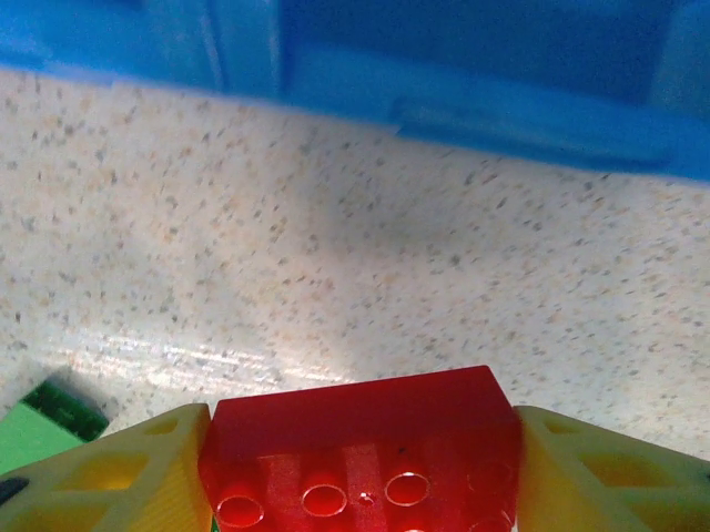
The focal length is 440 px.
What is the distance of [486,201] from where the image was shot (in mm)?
167

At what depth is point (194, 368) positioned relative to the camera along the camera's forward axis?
17.7 cm

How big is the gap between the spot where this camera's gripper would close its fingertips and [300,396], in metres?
0.016

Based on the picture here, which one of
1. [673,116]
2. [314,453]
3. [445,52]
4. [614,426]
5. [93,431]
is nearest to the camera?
[314,453]

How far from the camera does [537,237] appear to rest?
17.2 centimetres

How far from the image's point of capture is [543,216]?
0.170 metres

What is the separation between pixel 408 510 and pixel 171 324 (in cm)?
12.3

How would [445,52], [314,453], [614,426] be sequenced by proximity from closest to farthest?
[314,453], [445,52], [614,426]

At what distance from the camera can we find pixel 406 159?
0.161 m

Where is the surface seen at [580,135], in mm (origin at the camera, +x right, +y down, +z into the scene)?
(57, -34, 109)

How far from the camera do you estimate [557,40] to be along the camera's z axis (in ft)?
0.496

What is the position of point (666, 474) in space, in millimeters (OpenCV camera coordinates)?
(49, 32, 67)

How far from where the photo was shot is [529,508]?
8.6 cm

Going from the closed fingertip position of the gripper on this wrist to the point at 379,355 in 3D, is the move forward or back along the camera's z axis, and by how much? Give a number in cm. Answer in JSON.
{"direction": "forward", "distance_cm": 8.8}

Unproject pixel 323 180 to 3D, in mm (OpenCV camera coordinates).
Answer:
(-12, -34, 161)

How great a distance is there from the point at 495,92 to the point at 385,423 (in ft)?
0.265

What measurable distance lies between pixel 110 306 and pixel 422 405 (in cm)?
13.6

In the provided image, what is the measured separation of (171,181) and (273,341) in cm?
7.3

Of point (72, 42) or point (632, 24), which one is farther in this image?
point (632, 24)

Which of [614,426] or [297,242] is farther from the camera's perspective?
[614,426]

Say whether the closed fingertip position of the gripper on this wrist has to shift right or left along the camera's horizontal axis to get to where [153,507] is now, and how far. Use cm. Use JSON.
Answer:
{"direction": "left", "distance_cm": 3.3}

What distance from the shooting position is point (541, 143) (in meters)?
0.111

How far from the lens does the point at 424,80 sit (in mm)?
103

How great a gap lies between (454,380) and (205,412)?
53 millimetres

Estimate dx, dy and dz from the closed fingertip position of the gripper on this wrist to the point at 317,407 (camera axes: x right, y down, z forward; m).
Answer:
(-0.010, -0.006, -0.002)

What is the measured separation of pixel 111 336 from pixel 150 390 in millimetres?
27

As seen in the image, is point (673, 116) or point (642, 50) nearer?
point (673, 116)
